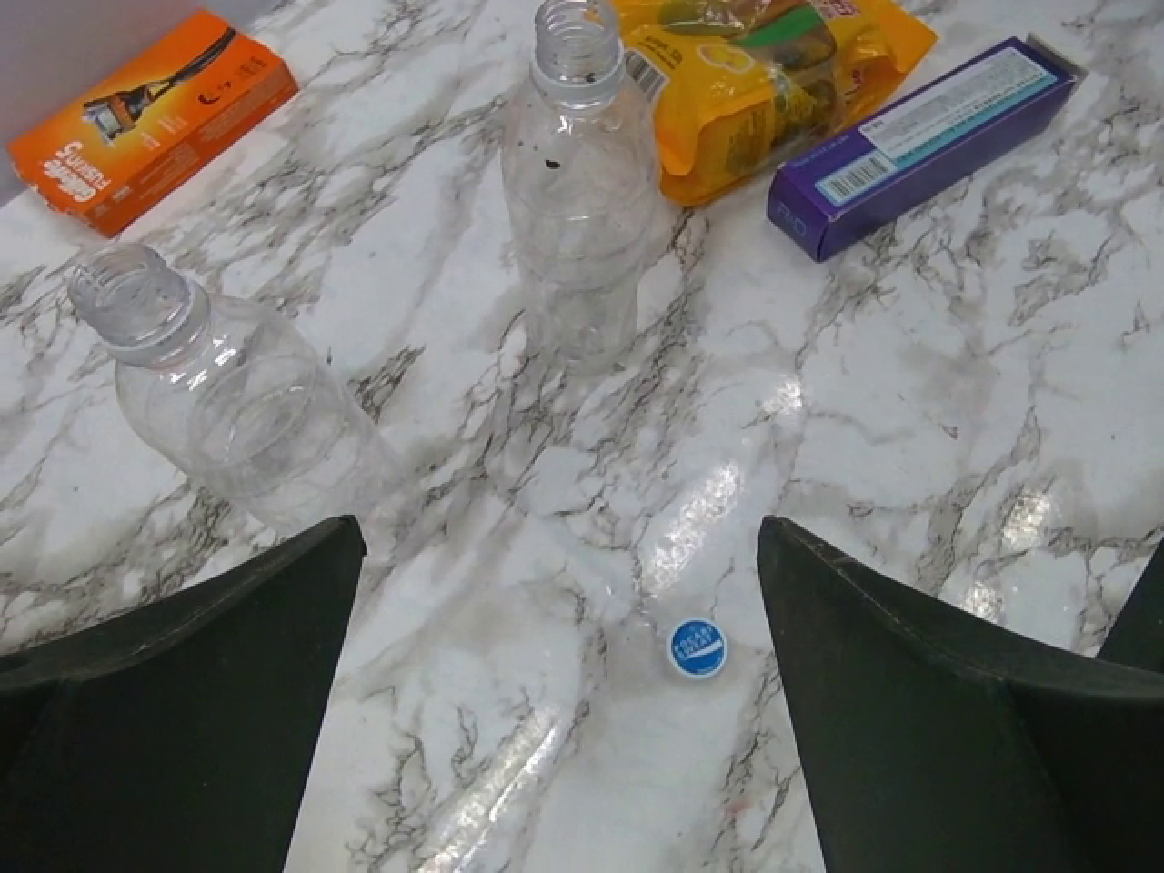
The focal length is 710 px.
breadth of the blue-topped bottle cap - 2.7 cm
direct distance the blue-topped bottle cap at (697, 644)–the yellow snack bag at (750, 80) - 30.6 cm
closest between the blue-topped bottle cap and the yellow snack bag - the blue-topped bottle cap
